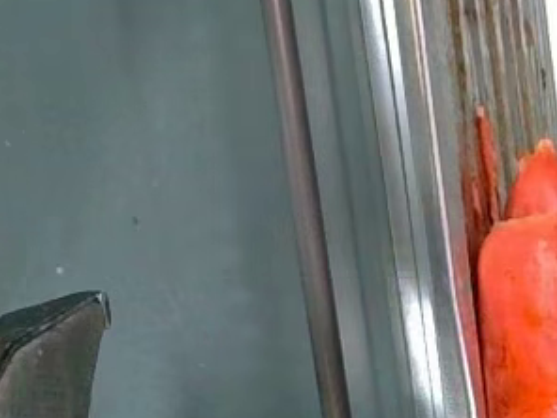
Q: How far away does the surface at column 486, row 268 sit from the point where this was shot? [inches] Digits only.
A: 4.1
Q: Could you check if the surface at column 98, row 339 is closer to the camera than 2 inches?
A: No.
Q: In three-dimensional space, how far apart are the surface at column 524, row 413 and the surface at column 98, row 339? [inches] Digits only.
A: 2.4
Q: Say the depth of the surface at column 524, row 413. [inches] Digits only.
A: 4.0
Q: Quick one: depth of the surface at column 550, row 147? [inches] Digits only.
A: 4.8
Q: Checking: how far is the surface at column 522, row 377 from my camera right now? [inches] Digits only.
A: 4.0
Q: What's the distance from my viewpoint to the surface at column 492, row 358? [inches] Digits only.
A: 4.1
